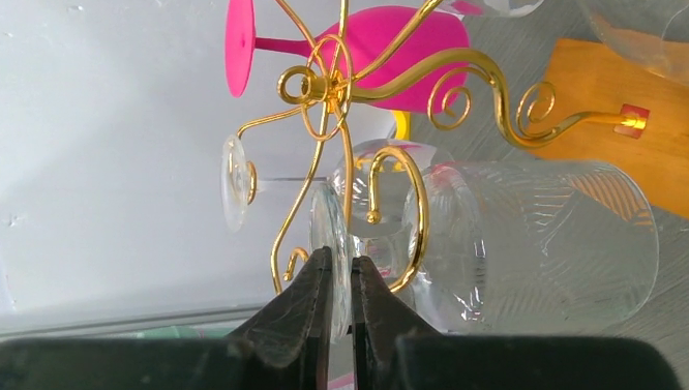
The distance between the lens and the spot at [129, 306] is 98 cm.
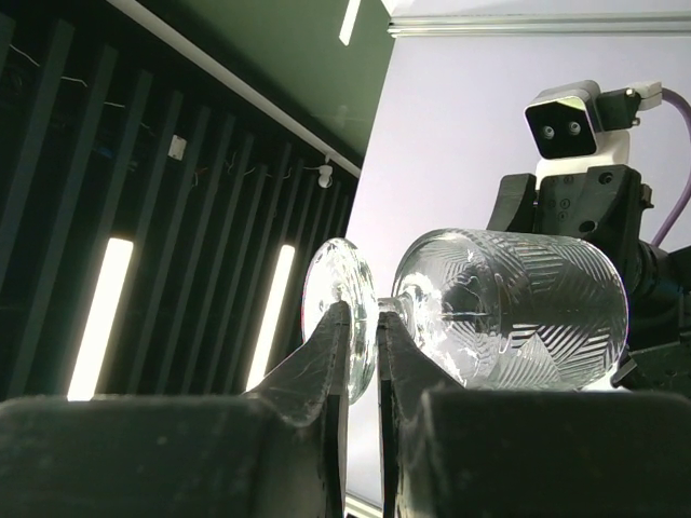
The distance between the lens and the spot at [73, 321] is 165 cm.
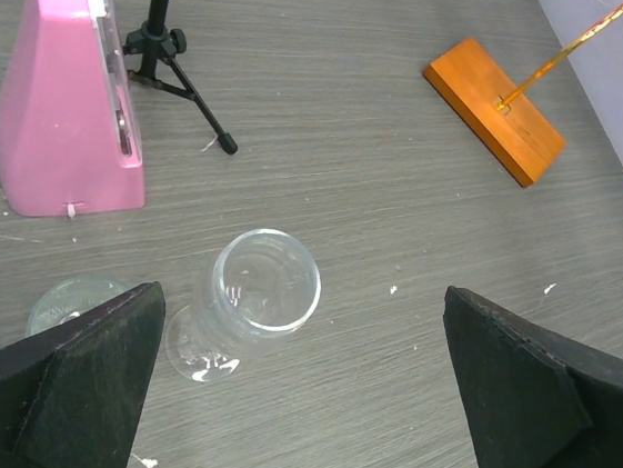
The distance between the lens and the spot at [307, 47] is 59 cm.
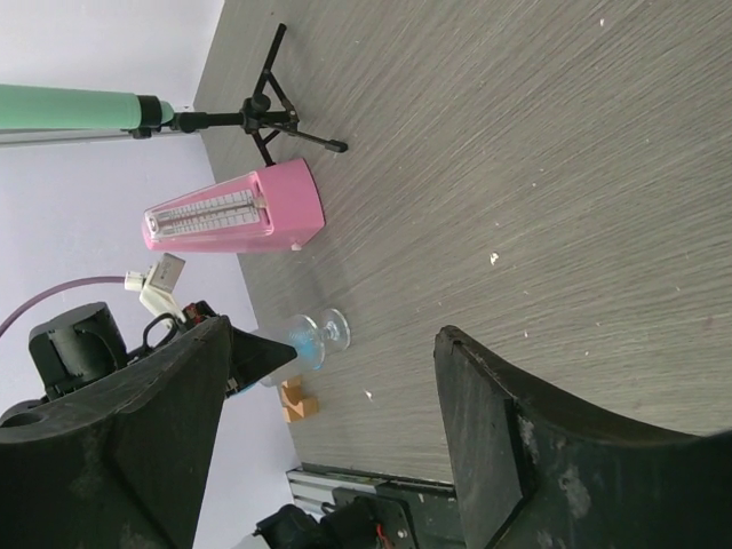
The distance between the lens and the spot at [56, 212] is 85 cm.
